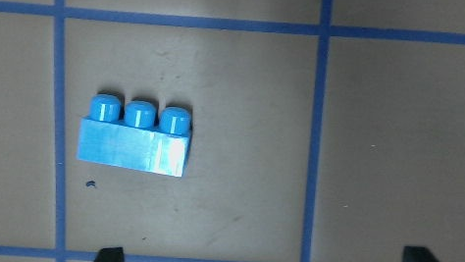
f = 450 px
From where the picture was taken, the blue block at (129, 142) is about 0.40 m away.
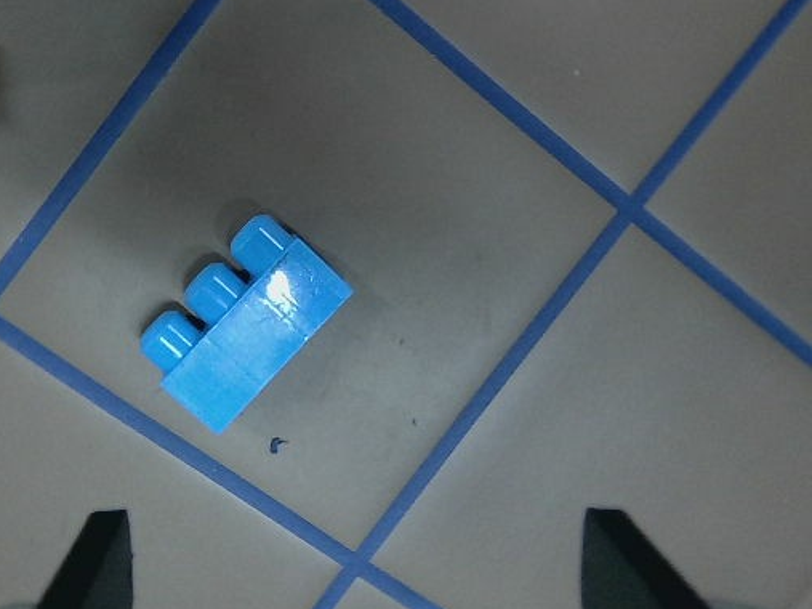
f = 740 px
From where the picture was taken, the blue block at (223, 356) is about 0.35 m away.
